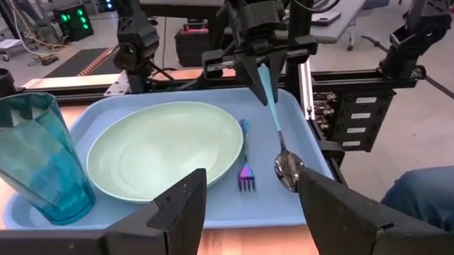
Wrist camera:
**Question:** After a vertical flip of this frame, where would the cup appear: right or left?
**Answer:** Left.

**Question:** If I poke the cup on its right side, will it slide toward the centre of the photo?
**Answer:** No.

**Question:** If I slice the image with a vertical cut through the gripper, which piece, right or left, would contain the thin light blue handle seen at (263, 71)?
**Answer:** Right.

